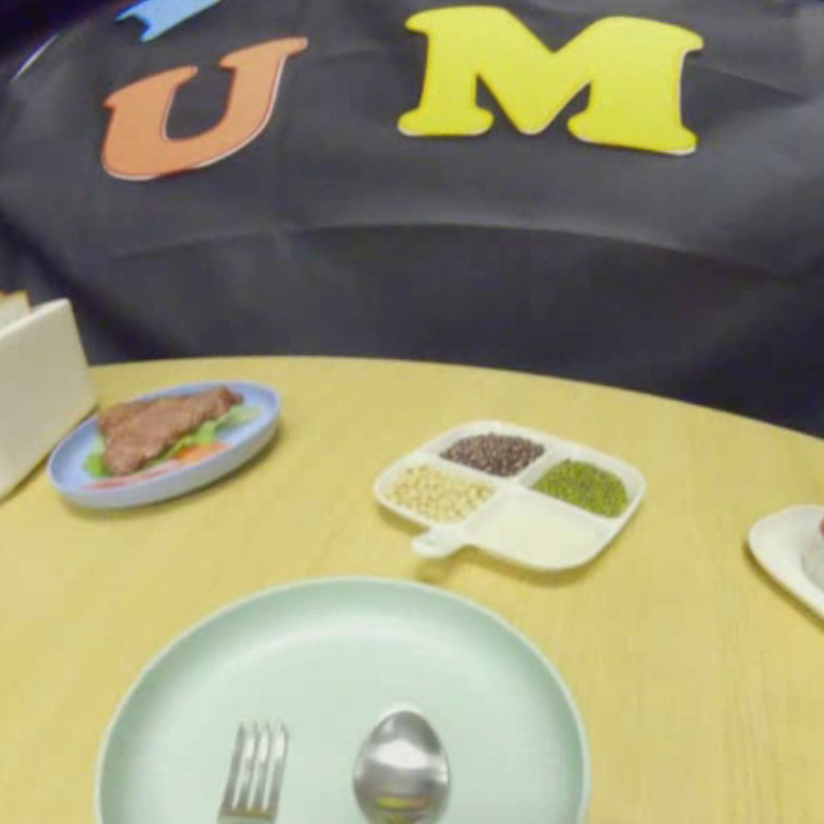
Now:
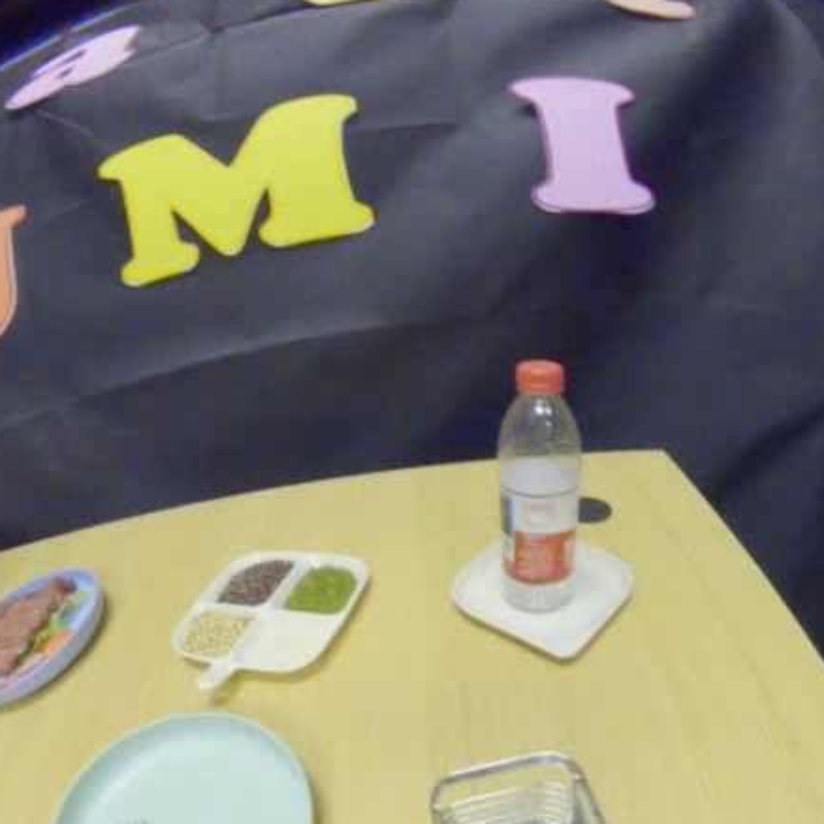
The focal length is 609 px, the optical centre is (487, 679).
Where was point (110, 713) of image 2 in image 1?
[254, 557]
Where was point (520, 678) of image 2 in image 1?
out of view
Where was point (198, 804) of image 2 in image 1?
[374, 714]
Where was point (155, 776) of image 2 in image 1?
[319, 653]
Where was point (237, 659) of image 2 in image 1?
[469, 531]
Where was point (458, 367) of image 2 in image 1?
[737, 319]
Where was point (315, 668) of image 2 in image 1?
[573, 575]
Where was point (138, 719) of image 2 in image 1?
[296, 574]
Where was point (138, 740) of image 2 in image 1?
[303, 598]
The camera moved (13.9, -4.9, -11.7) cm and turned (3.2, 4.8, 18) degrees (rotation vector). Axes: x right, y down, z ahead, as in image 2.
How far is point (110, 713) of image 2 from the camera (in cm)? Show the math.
Same point in image 1: (254, 557)
Lens distortion: too large to triangulate
Depth by eye ~ 45.5 cm
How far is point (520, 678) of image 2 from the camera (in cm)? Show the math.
Same point in image 1: out of view, so can't triangulate
Depth by eye ~ 45.9 cm
